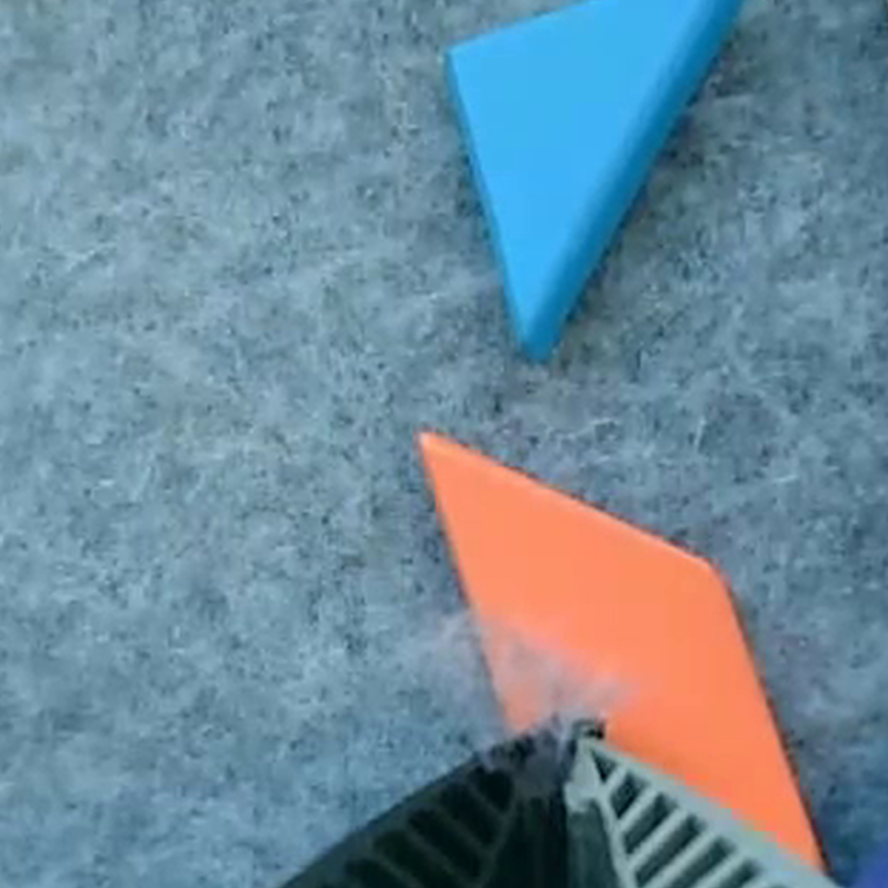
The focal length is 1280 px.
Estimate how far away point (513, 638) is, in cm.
12.9
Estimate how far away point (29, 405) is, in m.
0.15
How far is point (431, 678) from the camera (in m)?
0.14
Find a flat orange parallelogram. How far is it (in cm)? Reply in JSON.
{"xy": [619, 619], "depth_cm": 12.8}
